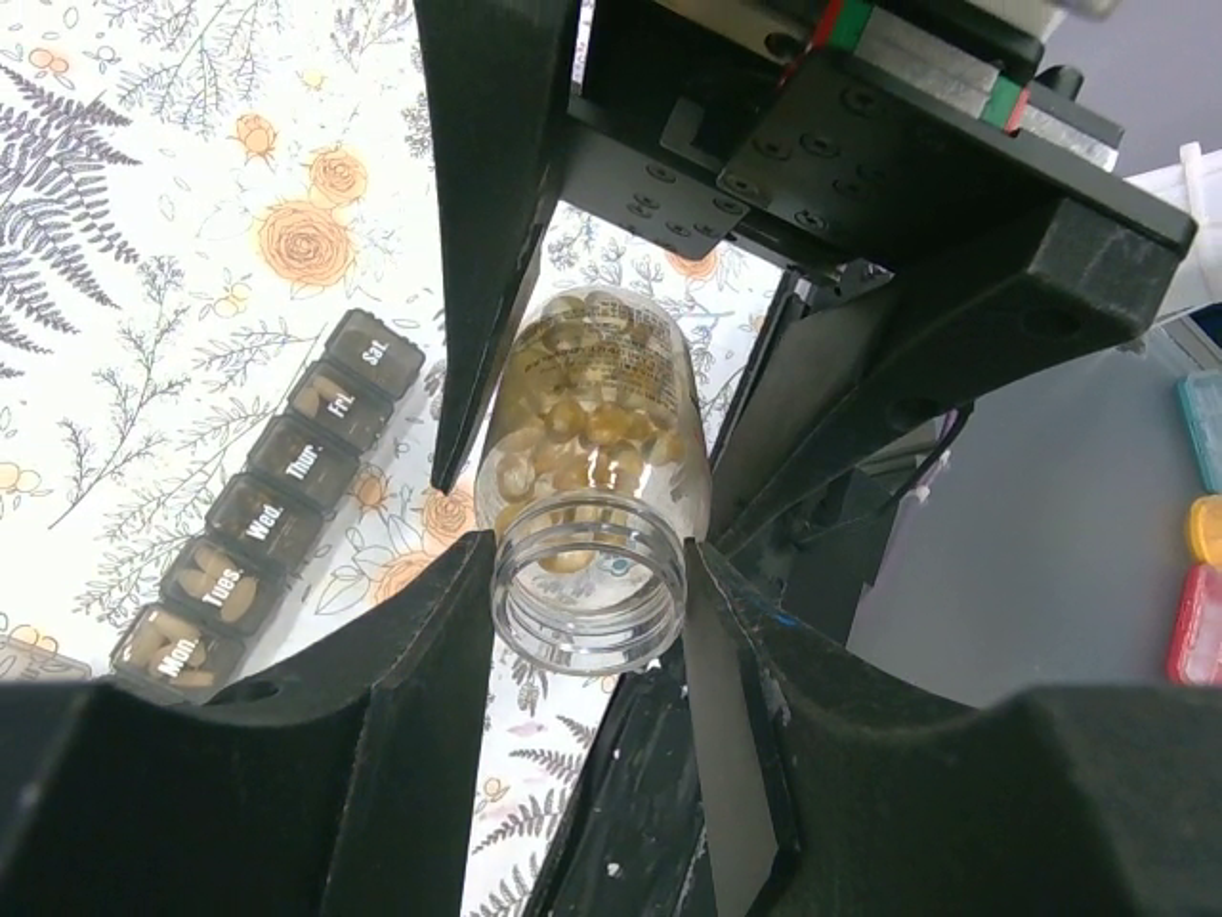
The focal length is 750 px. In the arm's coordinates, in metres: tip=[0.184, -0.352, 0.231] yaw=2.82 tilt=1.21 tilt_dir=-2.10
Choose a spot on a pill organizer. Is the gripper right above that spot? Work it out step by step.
Pill organizer: pixel (188, 639)
Spot straight below the gripper: (371, 623)
Gap right in the picture ≈ -0.071 m
Gap up in the picture ≈ -0.010 m
Picture right, in the arm's axes = (cos(yaw), sin(yaw)) = (cos(2.82), sin(2.82)) = (-0.949, 0.316)
Picture up, in the arm's axes = (-sin(yaw), cos(yaw)) = (-0.316, -0.949)
Move = gap right × picture right + gap up × picture up = -0.071 × (-0.949, 0.316) + (-0.010) × (-0.316, -0.949) = (0.071, -0.013) m
New position = tip + move = (0.184, -0.352) + (0.071, -0.013) = (0.255, -0.365) m
Length of the move = √(0.071² + (-0.013)²) = 0.072 m
Lined up (within 0.02 m)? 0.072 ≥ 0.02, so no
